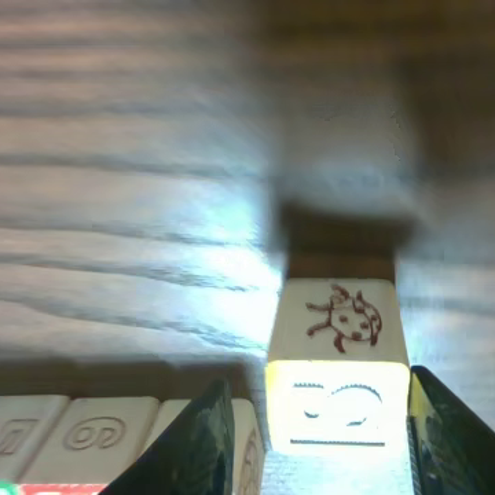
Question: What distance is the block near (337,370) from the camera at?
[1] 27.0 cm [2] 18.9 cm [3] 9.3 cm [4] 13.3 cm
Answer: [3]

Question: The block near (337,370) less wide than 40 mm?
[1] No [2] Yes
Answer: [2]

